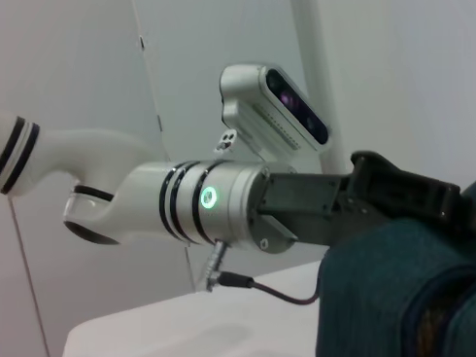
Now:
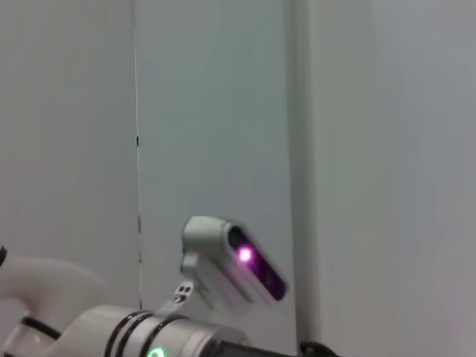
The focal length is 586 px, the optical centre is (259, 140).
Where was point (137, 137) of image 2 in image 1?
[140, 38]
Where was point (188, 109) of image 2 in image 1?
[187, 2]
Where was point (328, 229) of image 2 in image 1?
[345, 99]
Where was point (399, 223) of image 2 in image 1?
[415, 77]
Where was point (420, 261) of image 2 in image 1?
[439, 109]
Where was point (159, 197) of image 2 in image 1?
[174, 96]
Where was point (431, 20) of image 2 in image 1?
out of view
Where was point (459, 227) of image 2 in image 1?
[475, 66]
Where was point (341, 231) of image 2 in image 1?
[358, 98]
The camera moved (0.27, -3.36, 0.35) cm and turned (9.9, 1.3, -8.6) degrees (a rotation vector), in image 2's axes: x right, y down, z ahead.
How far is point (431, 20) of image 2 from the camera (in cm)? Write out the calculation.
Match in image 1: out of view, so can't triangulate
Depth ~ 84.0 cm
